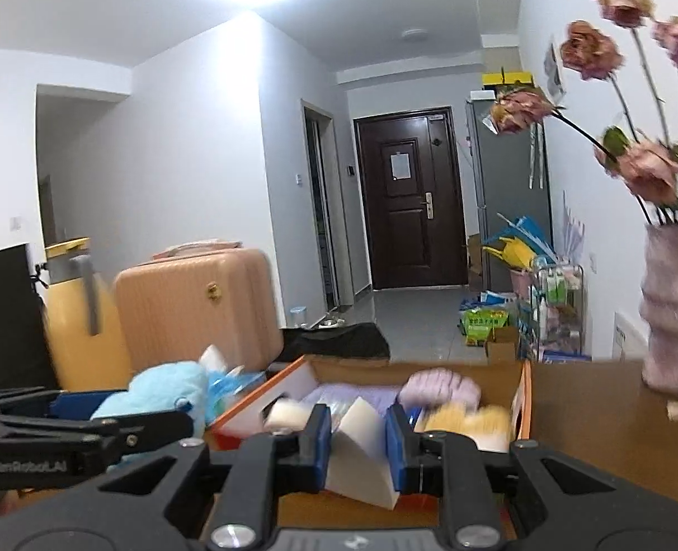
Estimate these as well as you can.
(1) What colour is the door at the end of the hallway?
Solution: The door is dark brown.
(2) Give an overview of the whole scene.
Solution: A robot gripper is holding a pale object over an open box of soft-looking items on a table. Around it are a suitcase, a yellow container and a vase of flowers. Behind them, a white-walled room leads down a tiled hallway to a closed door.
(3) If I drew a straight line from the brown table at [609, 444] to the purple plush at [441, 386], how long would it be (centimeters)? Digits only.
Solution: 22.5
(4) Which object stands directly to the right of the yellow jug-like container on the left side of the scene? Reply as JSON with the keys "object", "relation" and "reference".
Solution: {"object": "suitcase", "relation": "right of", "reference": "yellow jug-like container"}
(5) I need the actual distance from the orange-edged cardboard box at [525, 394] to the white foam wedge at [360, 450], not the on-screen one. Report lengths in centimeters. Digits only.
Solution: 34.4
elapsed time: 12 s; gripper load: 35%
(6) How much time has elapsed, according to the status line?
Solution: 12 seconds
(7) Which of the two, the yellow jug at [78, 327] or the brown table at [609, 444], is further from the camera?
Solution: yellow jug
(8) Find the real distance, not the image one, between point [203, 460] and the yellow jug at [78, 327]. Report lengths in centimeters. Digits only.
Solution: 61.1
